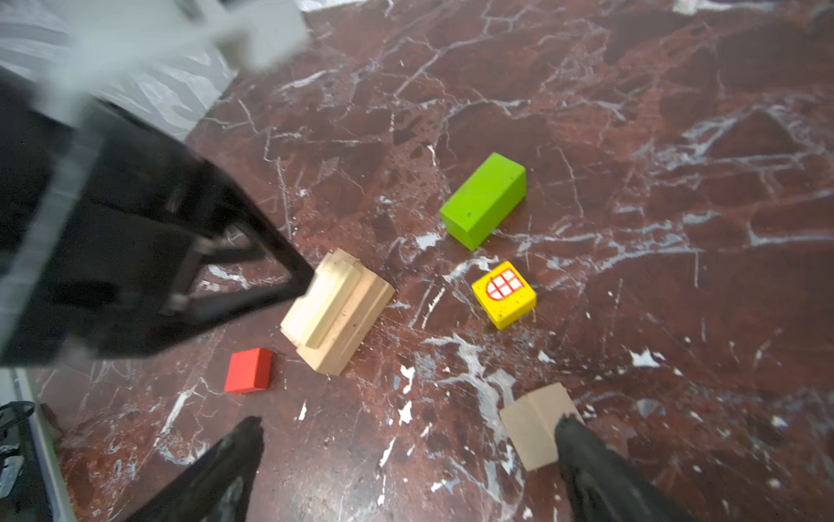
Q: Determine the vector, in metres, from the camera's origin to the green bar, with components along x right, y down, z forward.
A: (0.063, -0.049, 0.211)
